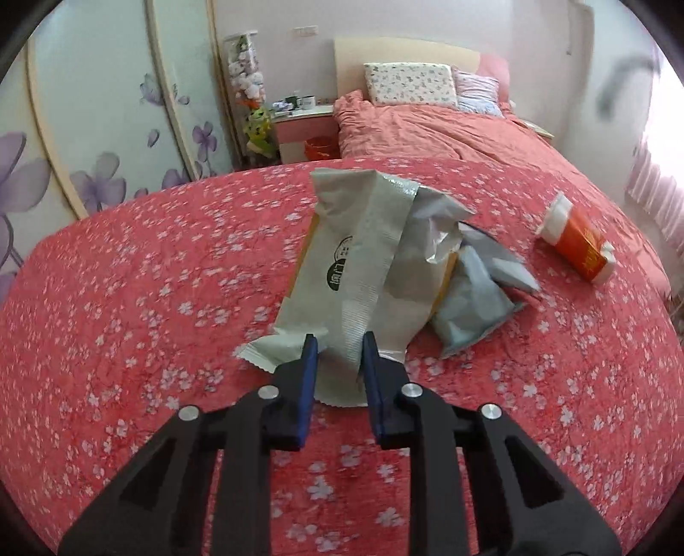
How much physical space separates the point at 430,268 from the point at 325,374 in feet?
0.236

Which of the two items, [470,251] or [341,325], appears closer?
[341,325]

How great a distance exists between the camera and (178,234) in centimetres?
23.0

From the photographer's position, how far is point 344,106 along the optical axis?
4.575 ft

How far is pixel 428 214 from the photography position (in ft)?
0.401

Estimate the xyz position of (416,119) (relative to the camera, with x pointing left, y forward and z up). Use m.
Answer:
(-0.431, 1.259, 0.918)

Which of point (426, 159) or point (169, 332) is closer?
point (169, 332)

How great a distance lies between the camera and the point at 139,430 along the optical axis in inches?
4.15

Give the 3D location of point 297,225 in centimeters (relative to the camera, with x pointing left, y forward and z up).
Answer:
(3.7, 22.1, 4.7)

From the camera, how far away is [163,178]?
3.302 ft

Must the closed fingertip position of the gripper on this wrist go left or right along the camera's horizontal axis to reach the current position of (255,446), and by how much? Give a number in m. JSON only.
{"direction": "left", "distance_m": 0.021}

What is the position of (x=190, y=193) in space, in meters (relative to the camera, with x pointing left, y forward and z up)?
(0.195, 0.289, 0.113)

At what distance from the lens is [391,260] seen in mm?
120

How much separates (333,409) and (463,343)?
0.254 ft

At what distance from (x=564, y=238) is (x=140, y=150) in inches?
52.95

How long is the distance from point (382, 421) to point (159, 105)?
4.926ft

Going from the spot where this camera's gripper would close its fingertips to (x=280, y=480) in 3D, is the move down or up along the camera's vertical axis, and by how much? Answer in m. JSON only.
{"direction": "down", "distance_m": 0.061}

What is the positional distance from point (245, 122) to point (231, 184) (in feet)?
6.056

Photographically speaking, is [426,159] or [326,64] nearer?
[426,159]

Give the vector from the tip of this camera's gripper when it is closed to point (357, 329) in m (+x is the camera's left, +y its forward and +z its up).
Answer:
(-0.007, -0.016, 0.013)

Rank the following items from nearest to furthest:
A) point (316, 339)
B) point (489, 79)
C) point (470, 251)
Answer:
1. point (316, 339)
2. point (470, 251)
3. point (489, 79)

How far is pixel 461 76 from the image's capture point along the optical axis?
1.400 metres

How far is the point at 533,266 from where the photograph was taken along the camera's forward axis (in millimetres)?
178

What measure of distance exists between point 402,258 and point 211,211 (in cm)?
21.9

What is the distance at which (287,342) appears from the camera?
125 mm

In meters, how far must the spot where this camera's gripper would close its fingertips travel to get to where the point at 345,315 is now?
0.024

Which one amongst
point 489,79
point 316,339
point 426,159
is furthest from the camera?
point 489,79
